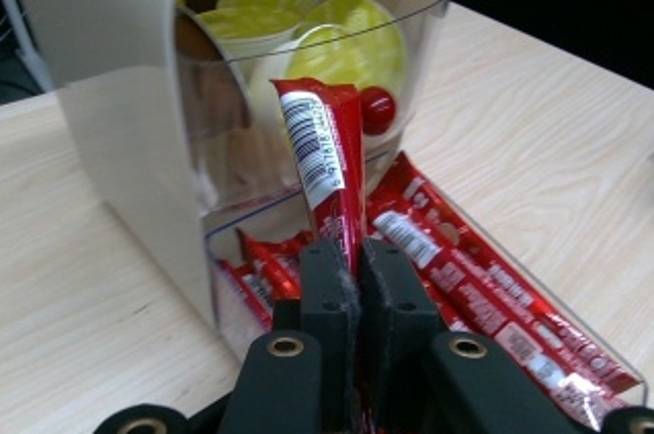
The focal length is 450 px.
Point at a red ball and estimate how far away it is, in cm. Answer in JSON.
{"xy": [376, 109], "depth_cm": 15.5}
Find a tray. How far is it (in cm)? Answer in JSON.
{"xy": [628, 371], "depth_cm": 18.8}
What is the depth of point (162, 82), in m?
0.129
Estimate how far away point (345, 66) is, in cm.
17.2
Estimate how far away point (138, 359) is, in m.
0.235
